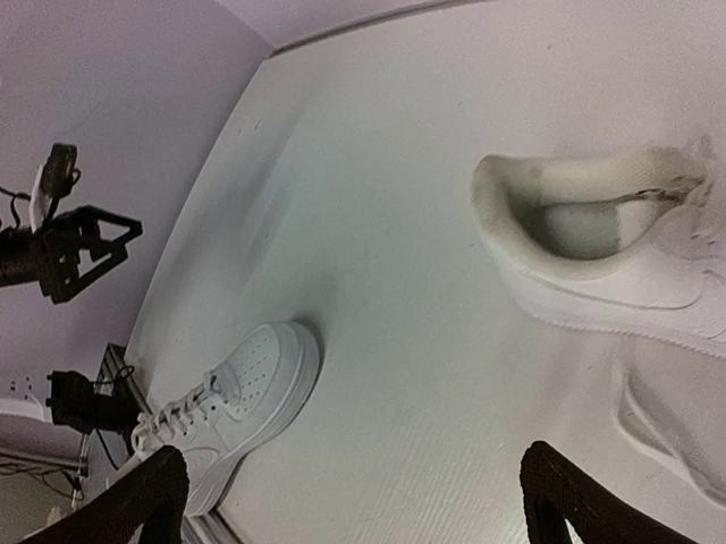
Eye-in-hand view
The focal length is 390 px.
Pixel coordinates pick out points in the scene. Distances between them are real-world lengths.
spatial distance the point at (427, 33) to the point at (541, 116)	23.4 cm
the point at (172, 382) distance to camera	53.7 cm
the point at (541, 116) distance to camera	29.9 cm
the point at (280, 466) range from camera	35.2 cm
